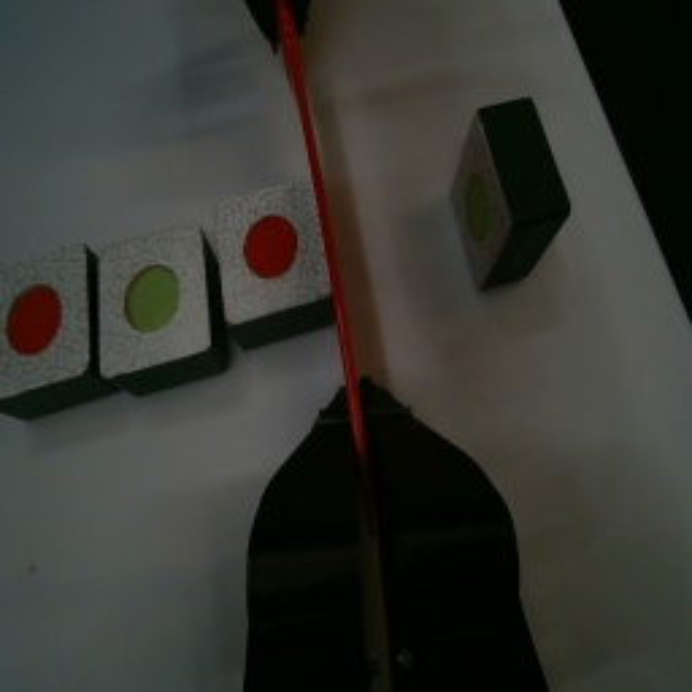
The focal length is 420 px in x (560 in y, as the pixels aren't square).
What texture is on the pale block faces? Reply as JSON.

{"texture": "crackled"}

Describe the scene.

Several dark green blocks with pale faces and coloured round spots sit on a white surface, most of them in a row on the left and one alone on the right. A thin red strip runs down between them to a black gripper part at the bottom. The lighting is dim.

depth of the point at (582,514)
(Unit: cm)

14.3

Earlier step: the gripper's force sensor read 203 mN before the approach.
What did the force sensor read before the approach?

203 mN

Which is the more distant of pixel (590,31) and pixel (612,452)?

pixel (590,31)

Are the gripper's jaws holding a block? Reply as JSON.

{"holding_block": false}

Tell me how far into the scene pixel (187,104) sits, measured from the camera. (Unit: cm)

18.1

Depth-wise, pixel (314,36) or pixel (101,460): which comes first?

pixel (101,460)

